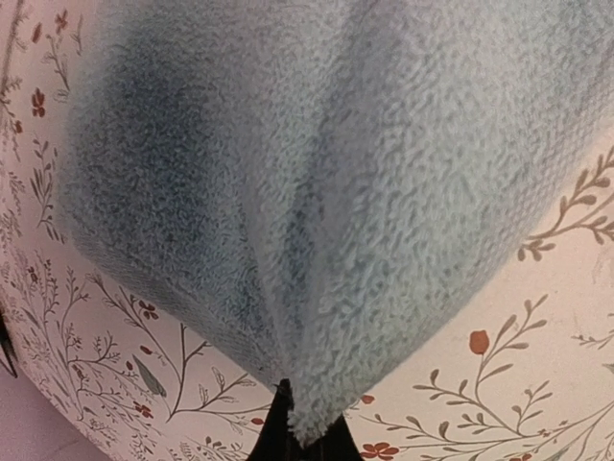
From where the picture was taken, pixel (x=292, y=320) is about 4.4 inches away.
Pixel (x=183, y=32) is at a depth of 3.5 inches.
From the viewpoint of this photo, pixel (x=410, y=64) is 2.9 inches away.
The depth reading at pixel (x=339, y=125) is 3.3 inches.
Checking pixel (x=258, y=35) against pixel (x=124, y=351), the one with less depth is pixel (x=258, y=35).
